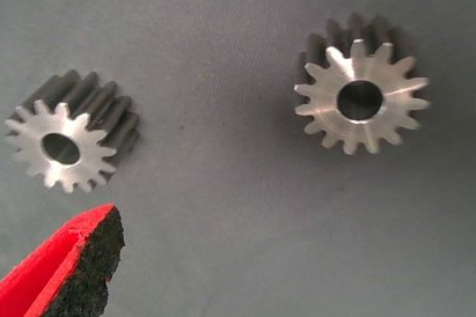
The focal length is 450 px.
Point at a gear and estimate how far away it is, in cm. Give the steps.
Pixel: (72, 133)
Edge pixels: (40, 174), (103, 87)
Span in pixels = √((103 - 40)² + (174 - 87)²) = 107 px
Real span ≈ 4.1 cm
Depth = focal length × real span / span in pixels = 450 × 4.1 / 107 = 17.2 cm
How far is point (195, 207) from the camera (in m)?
0.206
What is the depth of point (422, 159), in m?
0.180
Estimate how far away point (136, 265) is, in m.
0.231
